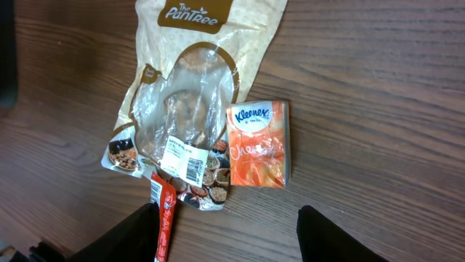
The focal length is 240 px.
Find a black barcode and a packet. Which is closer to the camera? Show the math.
Black barcode: pixel (194, 164), depth ~ 22.9 cm
Packet: pixel (259, 137), depth ~ 20.0 cm
Compare the depths: 20.0 < 22.9
Closer to the camera: packet
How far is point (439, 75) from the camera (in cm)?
16.9
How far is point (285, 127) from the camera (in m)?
0.197
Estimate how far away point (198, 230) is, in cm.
27.5
